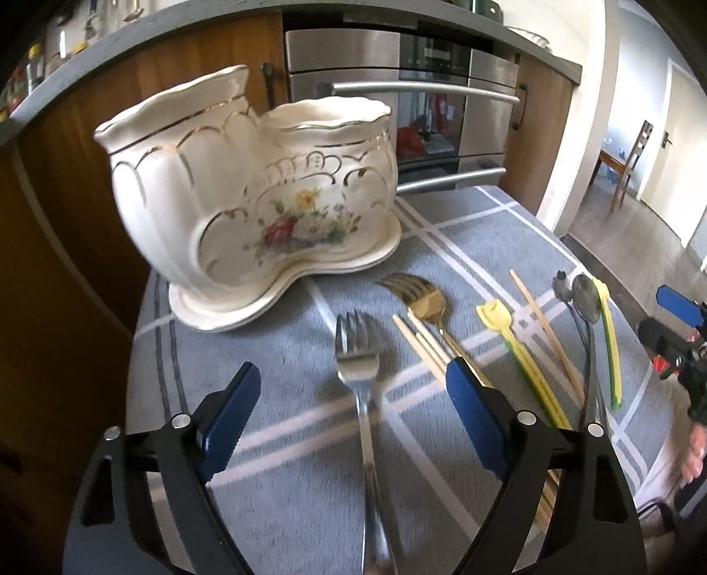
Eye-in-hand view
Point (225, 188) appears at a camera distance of 4.1 inches.
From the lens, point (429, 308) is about 6.6 inches away.
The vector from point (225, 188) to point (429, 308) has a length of 5.3 inches.
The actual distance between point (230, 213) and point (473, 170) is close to 24.9 inches.
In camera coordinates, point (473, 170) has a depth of 22.5 inches.
